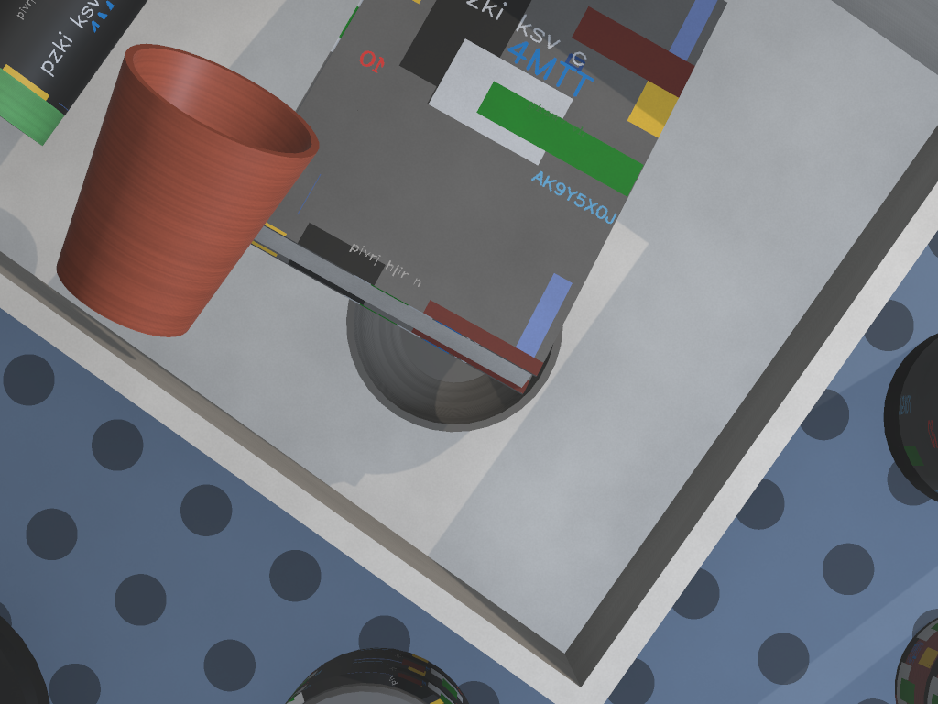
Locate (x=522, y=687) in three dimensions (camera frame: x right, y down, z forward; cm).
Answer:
(2.2, 13.6, 109.9)

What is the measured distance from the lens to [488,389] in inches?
42.96

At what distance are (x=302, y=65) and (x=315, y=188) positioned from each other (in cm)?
11.1

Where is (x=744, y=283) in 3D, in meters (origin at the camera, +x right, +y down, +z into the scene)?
(0.112, -0.028, 1.102)

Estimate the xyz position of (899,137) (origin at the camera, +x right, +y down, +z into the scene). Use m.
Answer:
(0.176, -0.087, 1.105)

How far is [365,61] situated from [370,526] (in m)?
0.18

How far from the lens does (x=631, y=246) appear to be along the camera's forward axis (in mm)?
1103

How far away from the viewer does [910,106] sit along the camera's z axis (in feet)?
3.63

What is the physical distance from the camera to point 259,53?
110.6 cm

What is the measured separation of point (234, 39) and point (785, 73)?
22.6cm

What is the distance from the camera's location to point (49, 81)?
3.445 ft

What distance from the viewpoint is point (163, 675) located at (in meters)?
1.10

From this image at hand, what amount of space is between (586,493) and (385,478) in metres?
0.08

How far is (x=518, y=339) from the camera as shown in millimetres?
1009

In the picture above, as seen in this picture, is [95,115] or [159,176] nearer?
[159,176]

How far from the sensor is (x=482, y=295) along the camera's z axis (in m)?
1.01

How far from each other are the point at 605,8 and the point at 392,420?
0.19m

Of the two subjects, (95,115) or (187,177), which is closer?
(187,177)

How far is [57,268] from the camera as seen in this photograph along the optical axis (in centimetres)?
98.0

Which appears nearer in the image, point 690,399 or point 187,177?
point 187,177

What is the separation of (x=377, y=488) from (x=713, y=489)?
186mm
